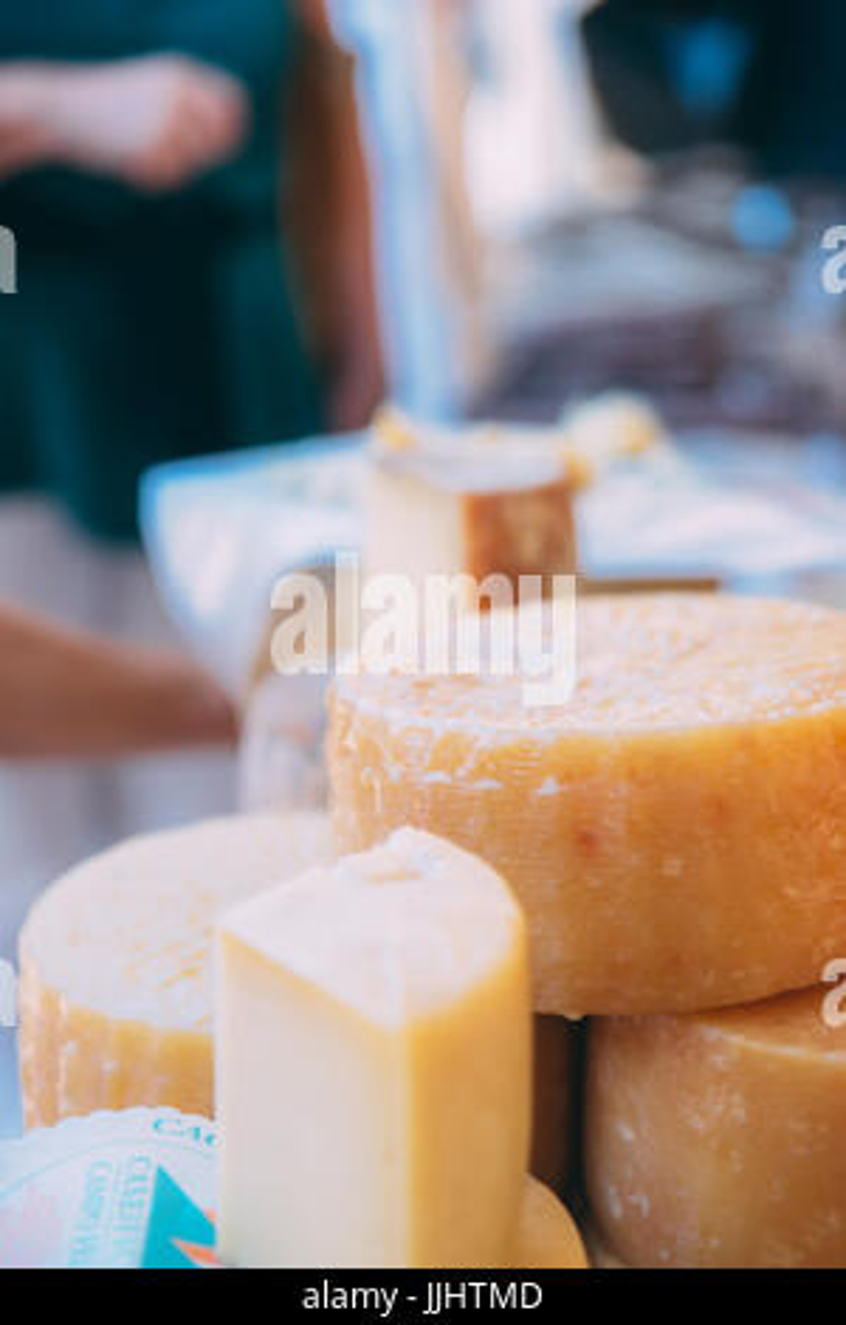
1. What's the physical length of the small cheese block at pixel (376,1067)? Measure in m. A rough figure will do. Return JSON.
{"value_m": 0.12}
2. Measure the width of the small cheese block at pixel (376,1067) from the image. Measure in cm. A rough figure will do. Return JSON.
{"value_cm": 8}
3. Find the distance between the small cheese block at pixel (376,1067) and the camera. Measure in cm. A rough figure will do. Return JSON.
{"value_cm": 54}
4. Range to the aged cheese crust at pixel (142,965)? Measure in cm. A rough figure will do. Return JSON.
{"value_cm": 73}
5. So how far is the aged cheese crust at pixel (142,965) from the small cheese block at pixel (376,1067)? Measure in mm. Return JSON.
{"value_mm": 205}
